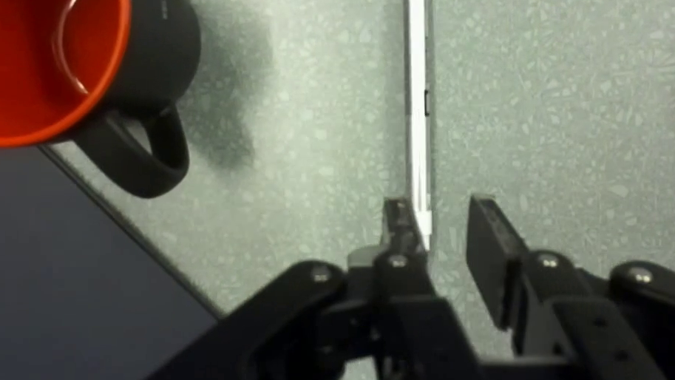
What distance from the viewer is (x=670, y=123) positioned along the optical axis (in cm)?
22.5

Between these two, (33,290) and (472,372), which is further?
(33,290)

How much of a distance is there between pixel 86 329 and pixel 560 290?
8.74 inches

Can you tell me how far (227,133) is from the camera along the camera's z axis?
9.80 inches

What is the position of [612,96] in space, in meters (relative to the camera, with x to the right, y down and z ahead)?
(0.116, -0.039, 0.226)

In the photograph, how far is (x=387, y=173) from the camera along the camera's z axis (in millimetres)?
242

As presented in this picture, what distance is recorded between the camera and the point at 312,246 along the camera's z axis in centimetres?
25.0

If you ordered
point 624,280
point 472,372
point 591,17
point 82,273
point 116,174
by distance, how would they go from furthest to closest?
point 82,273, point 591,17, point 116,174, point 624,280, point 472,372

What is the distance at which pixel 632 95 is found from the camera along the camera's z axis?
8.87 inches

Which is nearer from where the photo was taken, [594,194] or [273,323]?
[273,323]

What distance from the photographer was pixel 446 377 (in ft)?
0.274

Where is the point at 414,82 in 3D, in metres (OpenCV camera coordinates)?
(0.033, -0.046, 0.232)

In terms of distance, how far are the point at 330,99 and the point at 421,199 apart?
0.060m

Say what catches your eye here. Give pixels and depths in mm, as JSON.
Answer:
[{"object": "thin whitish-grey pen", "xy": [416, 86], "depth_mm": 232}]

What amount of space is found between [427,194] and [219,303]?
0.111 metres

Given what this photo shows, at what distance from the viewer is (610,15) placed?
0.730ft

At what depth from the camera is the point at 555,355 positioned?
4.03 inches

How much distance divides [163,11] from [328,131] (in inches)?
3.45
